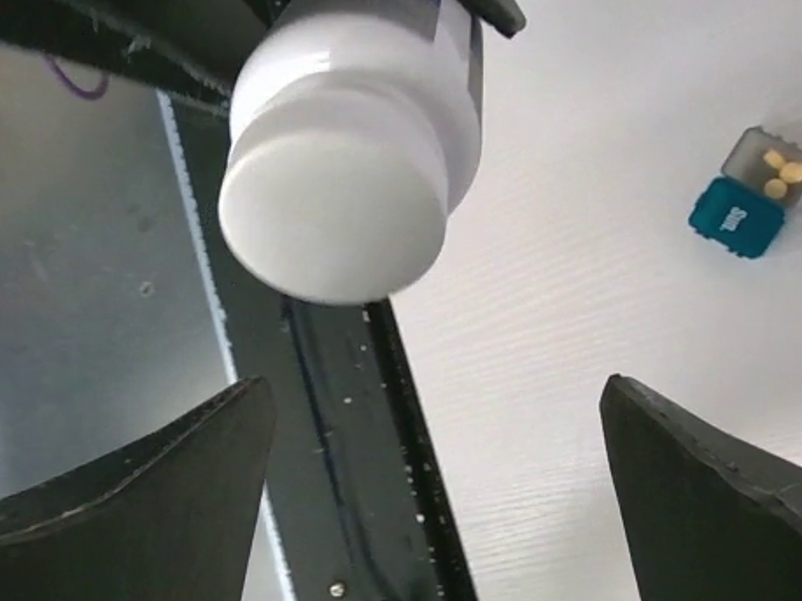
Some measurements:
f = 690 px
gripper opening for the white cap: 1.5 in
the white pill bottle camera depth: 4.2 in
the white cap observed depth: 4.4 in
